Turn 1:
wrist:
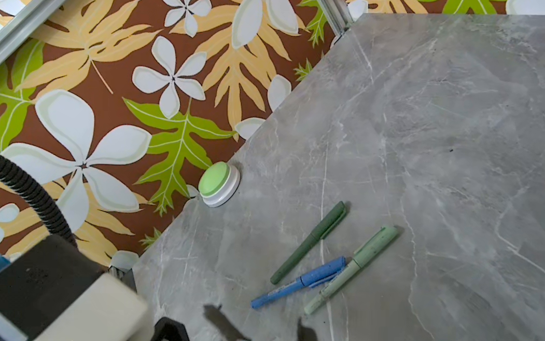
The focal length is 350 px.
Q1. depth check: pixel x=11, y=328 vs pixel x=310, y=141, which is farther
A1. pixel x=310, y=141

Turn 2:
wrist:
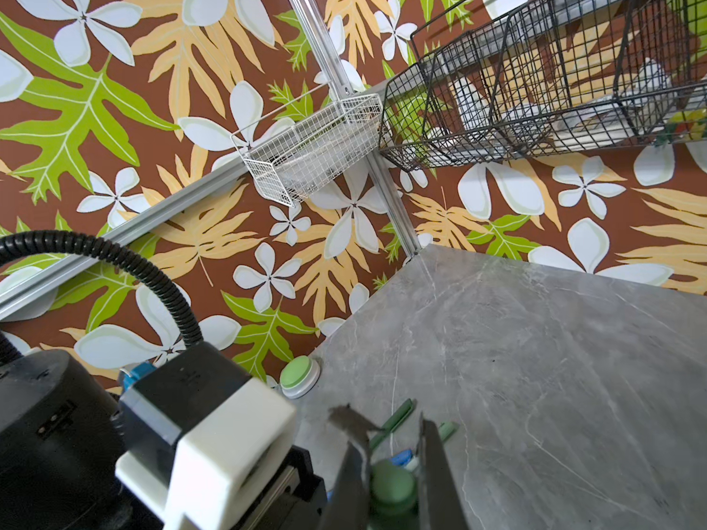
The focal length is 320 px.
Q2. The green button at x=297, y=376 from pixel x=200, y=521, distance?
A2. 59.3 cm

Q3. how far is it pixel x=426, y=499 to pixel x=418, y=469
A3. 1.0 cm

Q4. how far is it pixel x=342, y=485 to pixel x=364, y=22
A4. 71.6 cm

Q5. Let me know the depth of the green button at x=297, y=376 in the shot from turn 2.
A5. 67.2 cm

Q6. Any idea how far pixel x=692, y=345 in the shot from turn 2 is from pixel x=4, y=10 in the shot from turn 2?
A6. 102.5 cm

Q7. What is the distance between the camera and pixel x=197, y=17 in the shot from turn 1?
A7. 66.6 cm

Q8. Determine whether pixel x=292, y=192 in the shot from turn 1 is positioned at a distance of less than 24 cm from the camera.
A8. no

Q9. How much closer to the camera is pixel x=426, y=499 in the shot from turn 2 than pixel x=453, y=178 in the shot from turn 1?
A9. 35.0 cm

